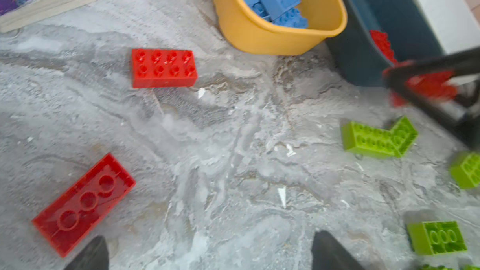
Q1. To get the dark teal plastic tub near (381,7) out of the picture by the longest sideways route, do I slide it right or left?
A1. left

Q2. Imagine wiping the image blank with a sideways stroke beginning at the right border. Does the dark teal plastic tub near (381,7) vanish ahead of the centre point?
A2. yes

